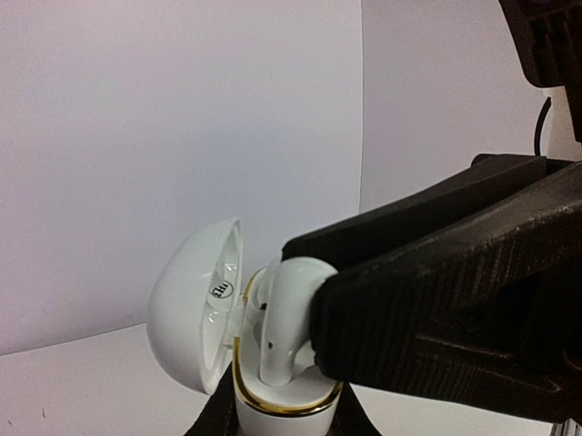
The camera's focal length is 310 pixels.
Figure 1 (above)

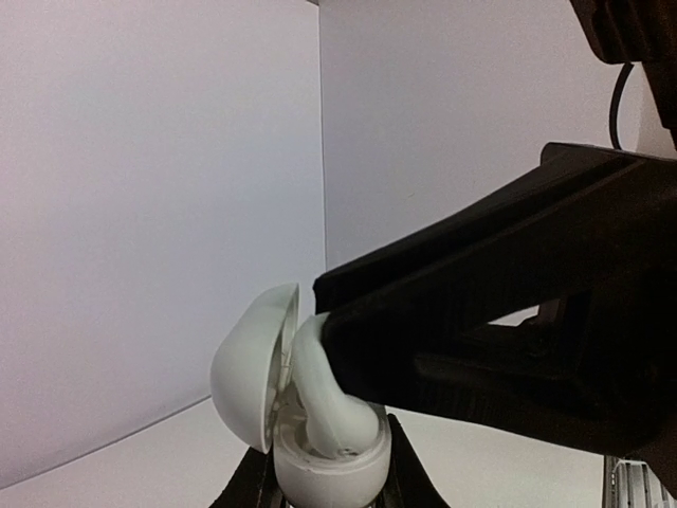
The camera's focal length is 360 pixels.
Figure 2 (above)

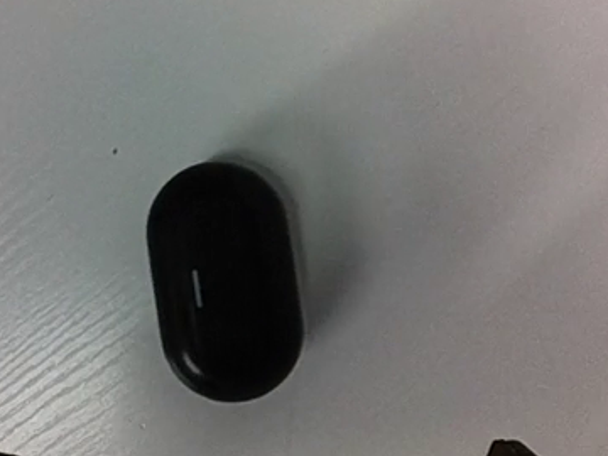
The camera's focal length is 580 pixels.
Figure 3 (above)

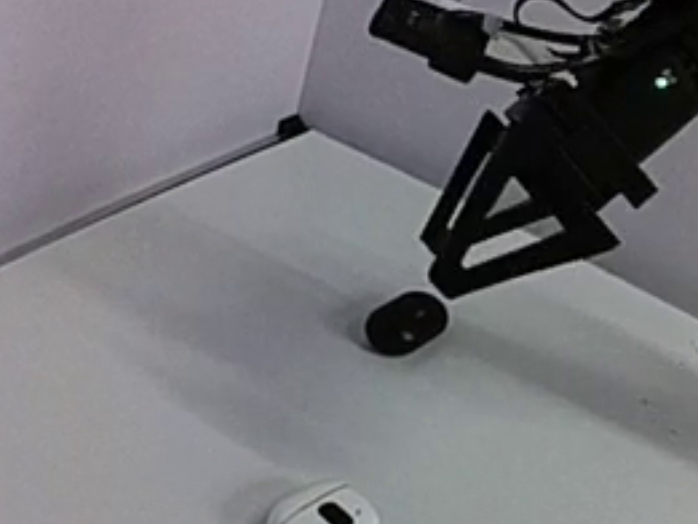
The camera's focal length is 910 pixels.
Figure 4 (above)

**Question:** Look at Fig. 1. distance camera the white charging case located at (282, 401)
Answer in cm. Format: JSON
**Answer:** {"estimate_cm": 5.7}

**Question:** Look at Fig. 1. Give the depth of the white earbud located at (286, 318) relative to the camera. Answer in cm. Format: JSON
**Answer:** {"estimate_cm": 5.2}

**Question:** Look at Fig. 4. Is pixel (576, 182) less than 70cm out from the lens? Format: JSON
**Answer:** {"estimate": true}

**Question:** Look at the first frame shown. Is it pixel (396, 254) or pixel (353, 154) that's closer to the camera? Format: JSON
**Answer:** {"estimate": "pixel (396, 254)"}

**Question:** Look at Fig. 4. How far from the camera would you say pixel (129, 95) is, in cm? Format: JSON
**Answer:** {"estimate_cm": 69.6}

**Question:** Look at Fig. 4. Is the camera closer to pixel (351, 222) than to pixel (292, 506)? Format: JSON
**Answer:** {"estimate": false}

